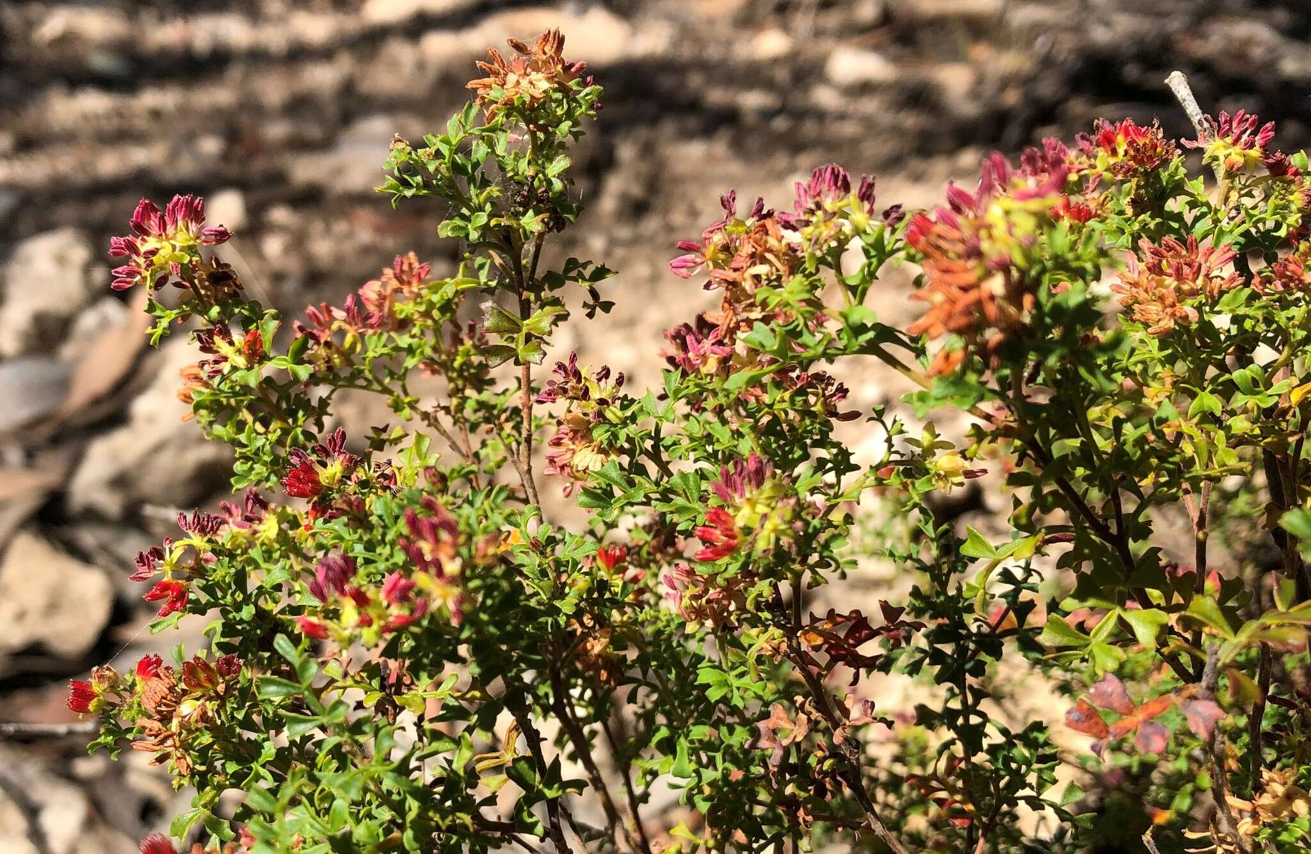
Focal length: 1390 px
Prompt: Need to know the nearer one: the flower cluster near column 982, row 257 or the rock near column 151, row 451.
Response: flower cluster

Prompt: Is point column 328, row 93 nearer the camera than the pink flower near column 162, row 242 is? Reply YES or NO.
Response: NO.

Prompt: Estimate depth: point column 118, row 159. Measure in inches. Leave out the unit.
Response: 28.7

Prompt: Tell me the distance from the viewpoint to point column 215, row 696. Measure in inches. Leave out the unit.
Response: 10.9

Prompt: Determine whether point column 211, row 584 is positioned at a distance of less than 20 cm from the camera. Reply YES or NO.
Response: NO.

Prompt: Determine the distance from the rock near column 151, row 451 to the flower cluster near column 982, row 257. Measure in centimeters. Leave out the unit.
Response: 43.0

